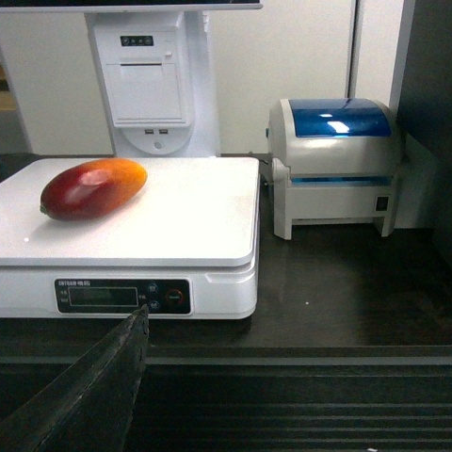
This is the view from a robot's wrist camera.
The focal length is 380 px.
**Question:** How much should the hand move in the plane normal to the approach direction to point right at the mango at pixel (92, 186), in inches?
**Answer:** left 7 and down 3

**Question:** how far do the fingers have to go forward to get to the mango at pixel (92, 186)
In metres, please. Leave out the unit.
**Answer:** 0.28

